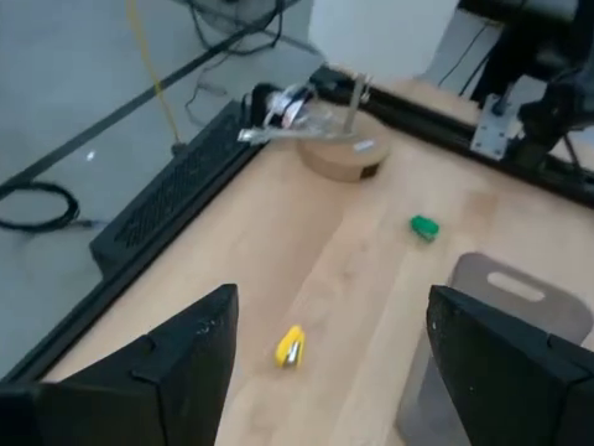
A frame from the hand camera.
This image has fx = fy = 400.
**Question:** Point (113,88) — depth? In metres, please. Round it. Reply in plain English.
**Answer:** From where the picture was taken, point (113,88) is about 2.09m away.

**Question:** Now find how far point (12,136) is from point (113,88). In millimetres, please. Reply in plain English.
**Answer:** The distance of point (113,88) from point (12,136) is about 547mm.

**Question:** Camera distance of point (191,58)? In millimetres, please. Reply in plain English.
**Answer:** In this image, the depth of point (191,58) is roughly 2371mm.

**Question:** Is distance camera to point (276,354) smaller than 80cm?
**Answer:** Yes.

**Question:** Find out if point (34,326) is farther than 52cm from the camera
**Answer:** Yes.

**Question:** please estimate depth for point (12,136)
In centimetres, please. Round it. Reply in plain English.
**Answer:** In this image, the depth of point (12,136) is roughly 177cm.

